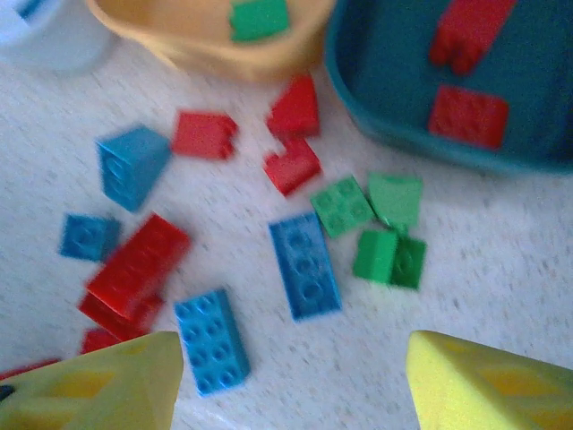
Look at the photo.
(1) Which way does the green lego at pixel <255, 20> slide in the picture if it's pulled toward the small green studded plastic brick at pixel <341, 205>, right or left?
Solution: right
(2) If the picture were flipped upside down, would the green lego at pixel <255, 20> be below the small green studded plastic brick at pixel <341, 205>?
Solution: yes
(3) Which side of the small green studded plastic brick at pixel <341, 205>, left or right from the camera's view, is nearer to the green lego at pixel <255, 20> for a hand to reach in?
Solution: left
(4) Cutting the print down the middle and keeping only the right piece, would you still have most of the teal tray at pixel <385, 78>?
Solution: yes
